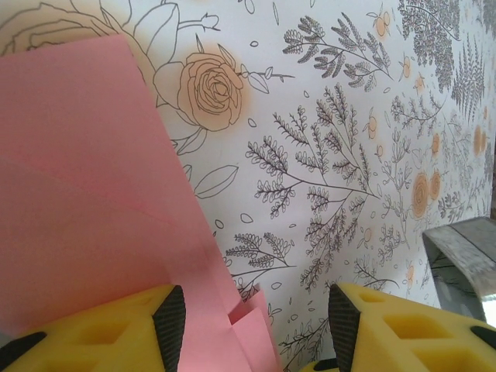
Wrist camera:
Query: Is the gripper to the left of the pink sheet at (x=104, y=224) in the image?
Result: no
